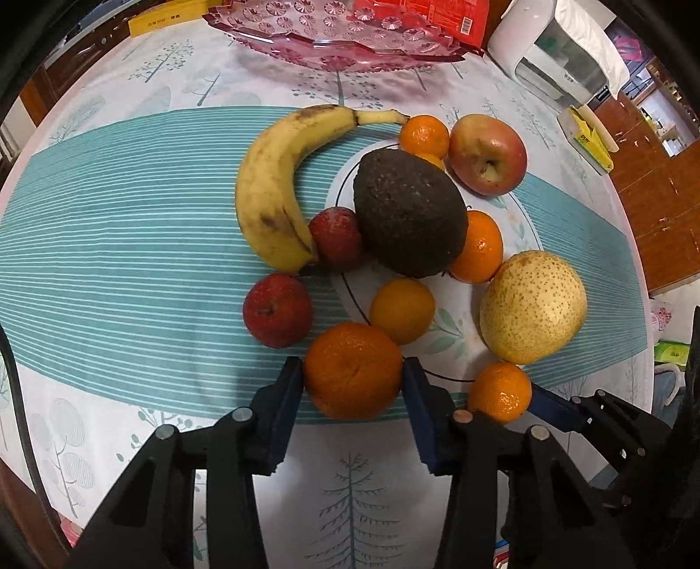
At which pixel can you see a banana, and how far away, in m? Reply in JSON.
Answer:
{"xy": [279, 184], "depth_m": 0.125}

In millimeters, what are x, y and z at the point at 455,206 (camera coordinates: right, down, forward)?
(52, -44, 119)

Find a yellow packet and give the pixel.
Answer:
(589, 138)

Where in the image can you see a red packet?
(420, 18)

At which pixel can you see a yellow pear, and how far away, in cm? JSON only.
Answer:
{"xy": [531, 313], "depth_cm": 10.9}

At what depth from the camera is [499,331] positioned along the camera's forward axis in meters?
0.127

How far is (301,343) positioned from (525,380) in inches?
5.10

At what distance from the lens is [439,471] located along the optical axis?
2.54 inches

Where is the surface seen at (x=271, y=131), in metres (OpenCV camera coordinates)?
(-0.046, -0.099, 0.134)

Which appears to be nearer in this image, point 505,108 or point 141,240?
point 141,240

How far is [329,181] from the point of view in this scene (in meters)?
0.168

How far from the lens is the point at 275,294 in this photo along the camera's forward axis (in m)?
0.112

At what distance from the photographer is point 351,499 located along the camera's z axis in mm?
121

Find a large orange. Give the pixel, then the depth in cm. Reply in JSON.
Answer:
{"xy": [353, 369], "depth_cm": 10.4}

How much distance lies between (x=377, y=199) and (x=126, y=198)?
0.566 feet

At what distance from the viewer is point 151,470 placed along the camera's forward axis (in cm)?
5.1

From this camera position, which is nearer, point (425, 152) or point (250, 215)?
point (250, 215)

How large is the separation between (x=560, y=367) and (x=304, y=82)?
35.3 centimetres

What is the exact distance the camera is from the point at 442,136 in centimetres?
16.3

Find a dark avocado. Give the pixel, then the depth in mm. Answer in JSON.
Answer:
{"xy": [409, 214], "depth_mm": 114}

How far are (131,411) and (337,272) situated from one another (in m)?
0.149

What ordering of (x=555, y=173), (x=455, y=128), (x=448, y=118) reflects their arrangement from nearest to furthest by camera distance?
(x=455, y=128)
(x=448, y=118)
(x=555, y=173)

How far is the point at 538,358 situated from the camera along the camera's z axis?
0.119m
